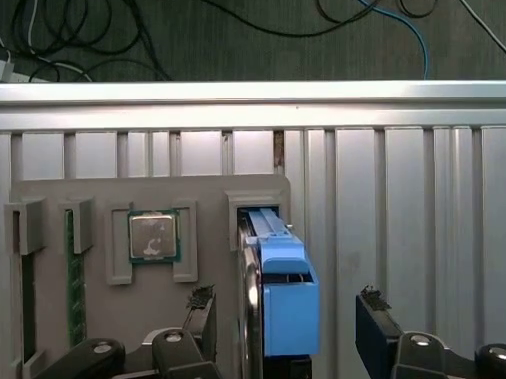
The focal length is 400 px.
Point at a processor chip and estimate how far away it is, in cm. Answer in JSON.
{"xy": [154, 236], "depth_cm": 28.0}
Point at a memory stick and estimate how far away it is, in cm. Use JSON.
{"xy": [73, 276], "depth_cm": 27.0}
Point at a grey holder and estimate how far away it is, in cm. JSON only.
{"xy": [199, 195], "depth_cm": 29.4}
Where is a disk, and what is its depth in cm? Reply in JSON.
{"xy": [286, 280], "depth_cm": 14.7}
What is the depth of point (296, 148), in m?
0.306
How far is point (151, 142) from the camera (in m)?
0.301
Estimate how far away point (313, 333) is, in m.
0.146
